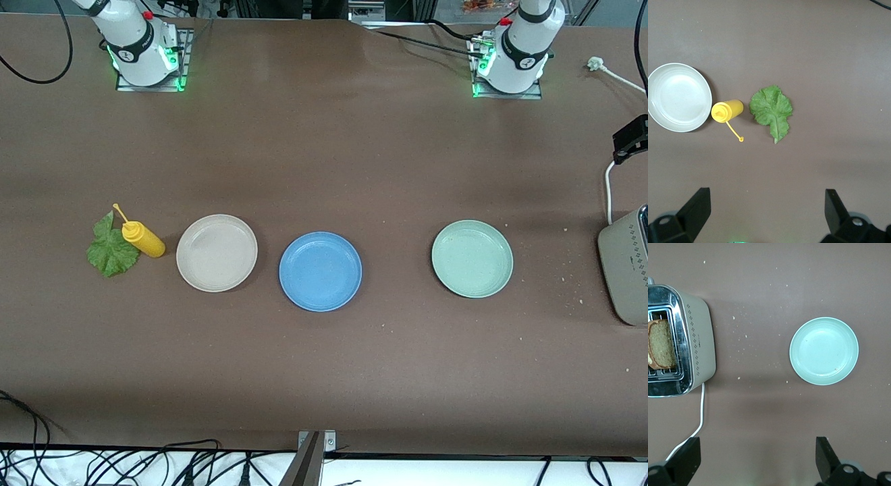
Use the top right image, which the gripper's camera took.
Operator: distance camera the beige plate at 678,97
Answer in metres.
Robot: Depth: 0.598 m.
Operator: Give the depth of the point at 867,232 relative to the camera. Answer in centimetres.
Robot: Close to 9.4 cm.
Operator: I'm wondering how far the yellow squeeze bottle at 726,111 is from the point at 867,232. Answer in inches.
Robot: Around 15.2 in, point to point.
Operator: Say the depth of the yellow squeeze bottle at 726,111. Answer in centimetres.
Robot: Estimated at 44.4 cm.
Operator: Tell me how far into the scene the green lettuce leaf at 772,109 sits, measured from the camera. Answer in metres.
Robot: Around 0.570 m.
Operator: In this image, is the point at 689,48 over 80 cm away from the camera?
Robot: no
